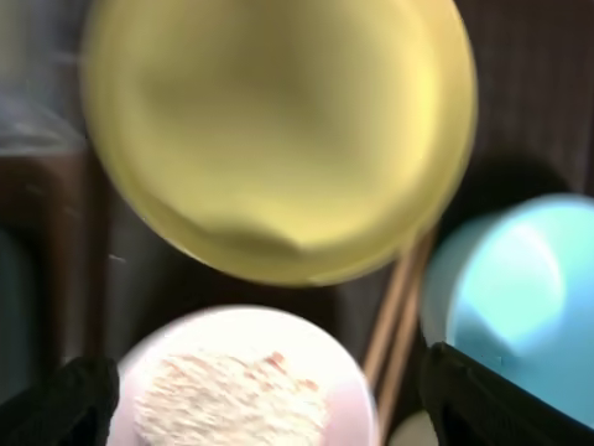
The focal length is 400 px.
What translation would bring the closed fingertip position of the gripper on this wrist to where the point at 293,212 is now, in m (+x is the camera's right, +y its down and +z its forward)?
(0.006, -0.039, 0.117)

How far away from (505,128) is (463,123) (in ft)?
0.15

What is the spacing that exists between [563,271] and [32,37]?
0.30m

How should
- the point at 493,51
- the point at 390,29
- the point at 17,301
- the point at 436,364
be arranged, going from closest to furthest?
the point at 436,364 → the point at 17,301 → the point at 390,29 → the point at 493,51

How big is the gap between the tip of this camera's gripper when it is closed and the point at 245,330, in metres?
0.11

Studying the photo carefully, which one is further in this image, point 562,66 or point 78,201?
point 562,66

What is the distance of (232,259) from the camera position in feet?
0.67

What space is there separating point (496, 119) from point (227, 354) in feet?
0.66

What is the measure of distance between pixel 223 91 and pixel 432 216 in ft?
0.42

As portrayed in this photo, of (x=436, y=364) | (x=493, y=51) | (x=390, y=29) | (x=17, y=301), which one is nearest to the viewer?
(x=436, y=364)

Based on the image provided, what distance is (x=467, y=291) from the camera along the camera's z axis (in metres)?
0.24

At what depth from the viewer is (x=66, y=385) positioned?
0.239 ft

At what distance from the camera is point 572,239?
0.23 meters

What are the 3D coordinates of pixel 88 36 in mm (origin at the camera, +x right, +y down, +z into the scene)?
(-96, -86, 177)

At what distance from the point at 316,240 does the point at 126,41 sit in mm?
135

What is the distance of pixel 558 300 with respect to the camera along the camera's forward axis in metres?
0.25

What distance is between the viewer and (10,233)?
179mm

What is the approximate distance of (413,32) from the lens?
0.21 m

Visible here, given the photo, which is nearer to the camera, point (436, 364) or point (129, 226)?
point (436, 364)

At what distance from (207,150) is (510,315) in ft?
0.65

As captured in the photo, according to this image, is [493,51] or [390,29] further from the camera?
[493,51]

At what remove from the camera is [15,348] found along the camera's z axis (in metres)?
0.18

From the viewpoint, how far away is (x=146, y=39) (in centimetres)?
18.8

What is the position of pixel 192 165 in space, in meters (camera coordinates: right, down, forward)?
(-0.052, -0.029, 0.197)

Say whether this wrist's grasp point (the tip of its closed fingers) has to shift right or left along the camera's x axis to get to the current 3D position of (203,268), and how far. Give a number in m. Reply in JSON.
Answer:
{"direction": "left", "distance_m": 0.040}

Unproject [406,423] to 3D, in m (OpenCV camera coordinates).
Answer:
(0.063, 0.116, 0.237)

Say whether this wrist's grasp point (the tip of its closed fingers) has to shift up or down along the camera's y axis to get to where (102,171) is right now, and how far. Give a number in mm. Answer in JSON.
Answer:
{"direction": "up", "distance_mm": 59}
